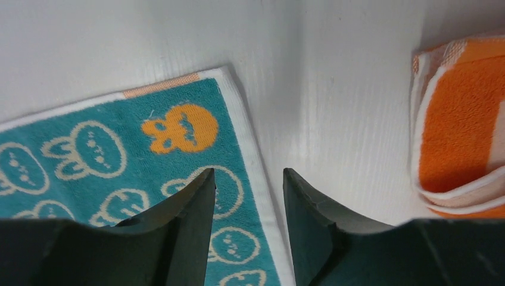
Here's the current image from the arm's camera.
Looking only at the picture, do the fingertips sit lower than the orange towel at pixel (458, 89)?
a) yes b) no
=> a
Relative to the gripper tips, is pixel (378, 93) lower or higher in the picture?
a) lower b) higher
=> b
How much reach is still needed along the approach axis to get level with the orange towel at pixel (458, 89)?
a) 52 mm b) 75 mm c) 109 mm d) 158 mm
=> a
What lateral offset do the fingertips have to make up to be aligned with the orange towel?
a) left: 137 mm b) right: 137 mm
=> b
